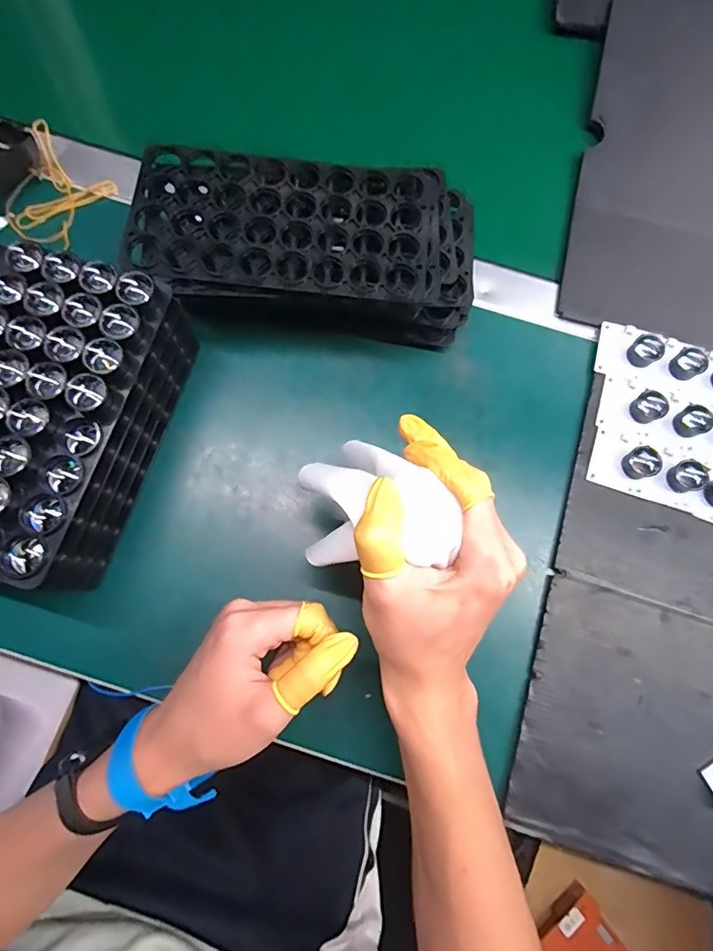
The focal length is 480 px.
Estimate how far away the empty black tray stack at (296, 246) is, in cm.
35.3
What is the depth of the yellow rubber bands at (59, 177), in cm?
39.9
